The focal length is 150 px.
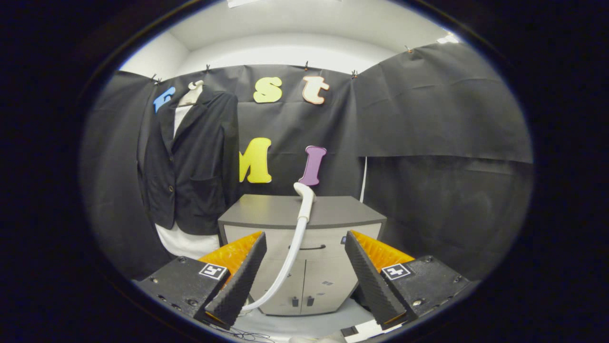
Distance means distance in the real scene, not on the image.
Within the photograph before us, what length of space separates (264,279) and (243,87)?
49.34 inches

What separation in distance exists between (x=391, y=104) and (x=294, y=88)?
66.3 centimetres

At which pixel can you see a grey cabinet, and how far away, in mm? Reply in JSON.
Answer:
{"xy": [330, 236], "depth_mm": 432}

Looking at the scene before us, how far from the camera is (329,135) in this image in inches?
40.04

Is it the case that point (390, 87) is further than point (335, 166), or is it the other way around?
point (335, 166)

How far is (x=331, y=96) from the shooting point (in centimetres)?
96.7

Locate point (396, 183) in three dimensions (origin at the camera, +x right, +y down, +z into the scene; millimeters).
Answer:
(473, 59, 732)

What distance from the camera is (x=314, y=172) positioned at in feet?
3.500

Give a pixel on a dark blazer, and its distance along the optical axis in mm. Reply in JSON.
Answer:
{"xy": [191, 161], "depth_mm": 412}

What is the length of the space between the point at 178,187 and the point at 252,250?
0.509 meters

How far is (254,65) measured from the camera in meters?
0.823

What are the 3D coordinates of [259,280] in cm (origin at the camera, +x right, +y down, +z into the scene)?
(-18.7, 46.2, 41.5)

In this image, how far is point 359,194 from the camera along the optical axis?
3.338ft

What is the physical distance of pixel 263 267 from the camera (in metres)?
0.411

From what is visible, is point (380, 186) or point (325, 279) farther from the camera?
point (380, 186)

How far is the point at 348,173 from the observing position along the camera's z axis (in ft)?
3.367

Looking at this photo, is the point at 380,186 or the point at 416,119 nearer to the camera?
the point at 416,119

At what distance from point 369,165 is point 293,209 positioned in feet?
2.160

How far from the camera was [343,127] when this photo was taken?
100.5 cm

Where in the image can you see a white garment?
(182, 242)
